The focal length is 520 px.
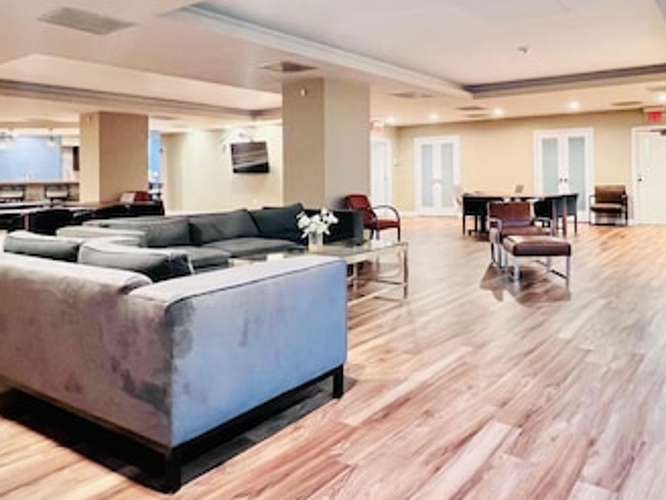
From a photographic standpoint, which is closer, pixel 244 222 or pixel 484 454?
pixel 484 454

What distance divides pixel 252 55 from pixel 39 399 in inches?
151

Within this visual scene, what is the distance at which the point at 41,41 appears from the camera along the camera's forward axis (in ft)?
16.9

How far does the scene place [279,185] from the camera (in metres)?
12.8

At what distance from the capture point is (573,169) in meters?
11.1

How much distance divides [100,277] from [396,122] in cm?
1122

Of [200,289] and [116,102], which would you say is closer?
[200,289]

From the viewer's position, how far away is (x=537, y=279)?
547cm

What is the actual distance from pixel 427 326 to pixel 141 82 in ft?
20.3

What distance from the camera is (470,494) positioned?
202 cm

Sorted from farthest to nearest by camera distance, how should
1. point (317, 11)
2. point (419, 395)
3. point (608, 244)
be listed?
point (608, 244), point (317, 11), point (419, 395)

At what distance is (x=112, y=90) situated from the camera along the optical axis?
8847 millimetres

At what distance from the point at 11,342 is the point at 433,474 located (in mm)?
2132

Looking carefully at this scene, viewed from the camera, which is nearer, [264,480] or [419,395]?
[264,480]

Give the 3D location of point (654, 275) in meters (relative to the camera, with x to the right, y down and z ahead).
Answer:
(3.63, 0.28, 5.48)

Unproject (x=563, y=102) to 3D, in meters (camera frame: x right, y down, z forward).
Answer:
(4.38, -2.79, 8.98)

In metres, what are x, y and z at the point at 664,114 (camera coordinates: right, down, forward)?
(6.86, -2.77, 9.52)

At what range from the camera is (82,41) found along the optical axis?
5.12m

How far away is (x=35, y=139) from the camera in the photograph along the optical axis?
1529 cm

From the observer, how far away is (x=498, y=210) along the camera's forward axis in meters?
6.02

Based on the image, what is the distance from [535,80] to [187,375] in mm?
7247

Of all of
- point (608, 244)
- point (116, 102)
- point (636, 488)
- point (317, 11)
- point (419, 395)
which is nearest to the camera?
point (636, 488)

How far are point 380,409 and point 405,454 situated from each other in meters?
0.43
